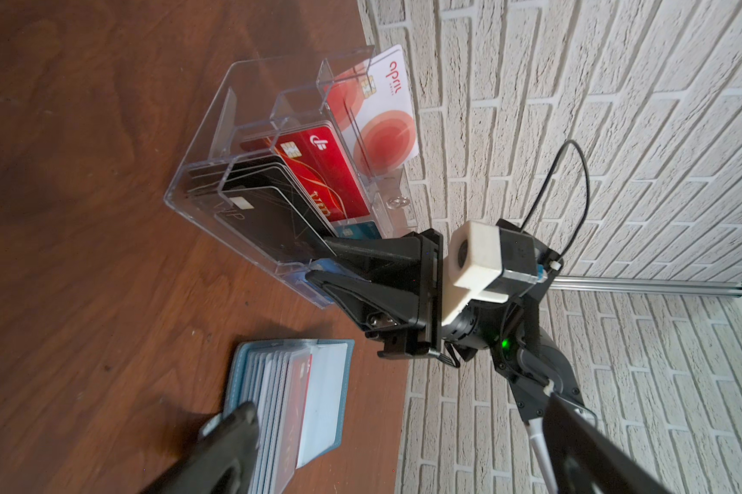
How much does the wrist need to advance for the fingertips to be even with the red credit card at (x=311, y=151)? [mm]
Approximately 120 mm
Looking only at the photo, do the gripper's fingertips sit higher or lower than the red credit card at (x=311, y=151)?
Lower
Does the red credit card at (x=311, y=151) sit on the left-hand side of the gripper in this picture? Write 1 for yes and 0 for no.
1
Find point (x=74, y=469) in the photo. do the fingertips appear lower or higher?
Higher
